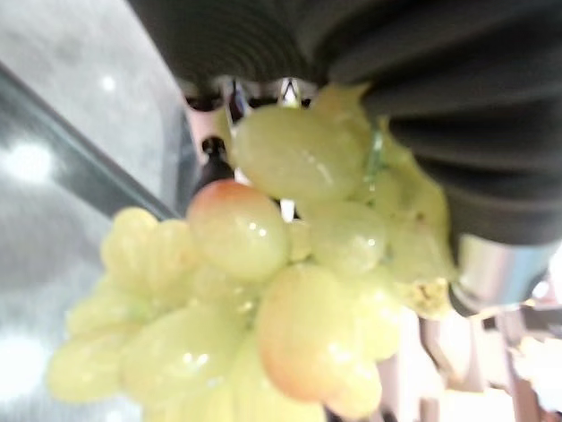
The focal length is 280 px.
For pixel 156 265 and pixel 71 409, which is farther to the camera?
pixel 71 409

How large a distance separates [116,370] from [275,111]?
3.24 inches

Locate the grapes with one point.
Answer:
(265, 292)

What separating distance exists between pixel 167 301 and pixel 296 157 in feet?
0.20

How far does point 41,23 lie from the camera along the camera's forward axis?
0.33 metres

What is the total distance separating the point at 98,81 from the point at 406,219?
0.43 metres

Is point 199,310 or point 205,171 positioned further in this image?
point 205,171

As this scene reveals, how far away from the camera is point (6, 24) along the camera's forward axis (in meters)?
0.31

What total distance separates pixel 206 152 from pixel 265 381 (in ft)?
0.28

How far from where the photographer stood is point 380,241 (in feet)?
0.27

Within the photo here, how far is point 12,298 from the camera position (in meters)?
0.26

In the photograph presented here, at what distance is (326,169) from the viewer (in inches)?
2.91

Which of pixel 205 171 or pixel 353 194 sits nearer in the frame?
pixel 353 194

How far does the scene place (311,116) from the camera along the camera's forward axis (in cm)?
7.7

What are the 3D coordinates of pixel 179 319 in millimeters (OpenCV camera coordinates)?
(-28, 30, 77)

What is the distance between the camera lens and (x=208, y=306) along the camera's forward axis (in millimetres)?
80

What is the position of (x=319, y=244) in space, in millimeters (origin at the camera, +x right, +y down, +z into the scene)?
(11, 10, 79)

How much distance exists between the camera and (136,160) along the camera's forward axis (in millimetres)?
398
